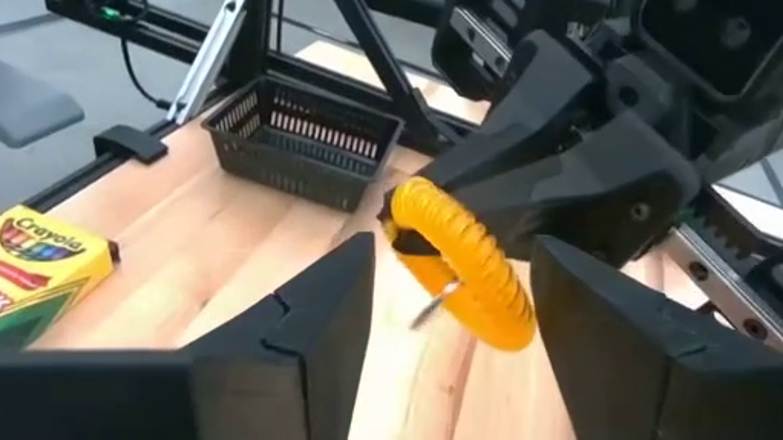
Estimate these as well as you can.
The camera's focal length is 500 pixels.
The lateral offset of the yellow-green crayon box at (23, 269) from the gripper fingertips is 25.2 cm to the left.
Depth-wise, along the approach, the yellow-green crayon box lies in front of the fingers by 16.4 cm.
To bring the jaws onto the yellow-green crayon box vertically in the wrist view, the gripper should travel 10.9 cm down.
